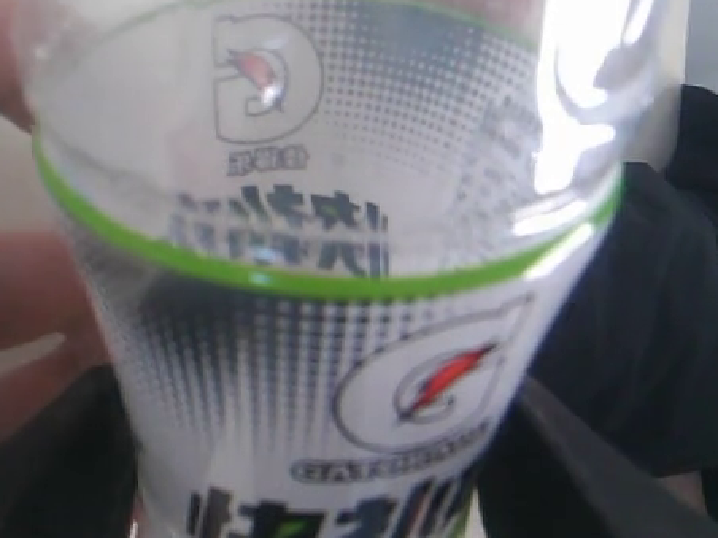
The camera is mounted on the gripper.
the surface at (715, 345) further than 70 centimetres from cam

no

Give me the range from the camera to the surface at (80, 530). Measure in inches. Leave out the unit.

3.7

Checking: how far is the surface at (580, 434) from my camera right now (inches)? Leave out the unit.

3.9

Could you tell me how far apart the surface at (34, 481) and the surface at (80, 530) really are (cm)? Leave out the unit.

1.6

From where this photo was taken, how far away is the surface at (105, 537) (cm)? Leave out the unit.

10.5

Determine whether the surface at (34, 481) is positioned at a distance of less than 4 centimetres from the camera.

no

